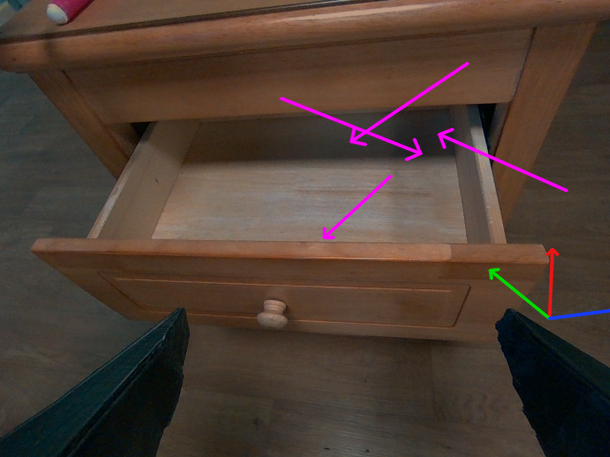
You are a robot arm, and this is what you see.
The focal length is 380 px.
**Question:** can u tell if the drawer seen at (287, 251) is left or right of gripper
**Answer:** Left.

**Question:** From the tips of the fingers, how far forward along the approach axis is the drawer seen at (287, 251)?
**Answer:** About 0.130 m.

